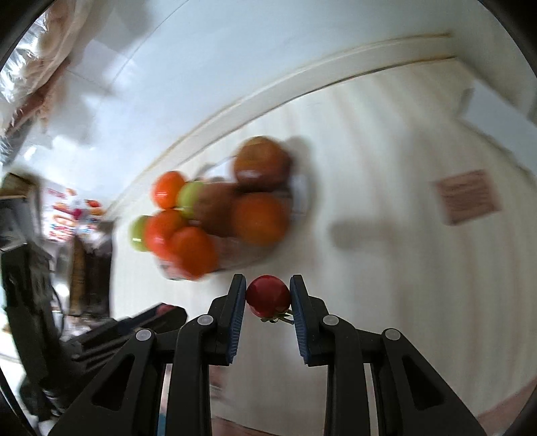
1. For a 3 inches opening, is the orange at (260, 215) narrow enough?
Yep
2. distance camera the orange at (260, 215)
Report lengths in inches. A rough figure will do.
I'd estimate 7 inches.
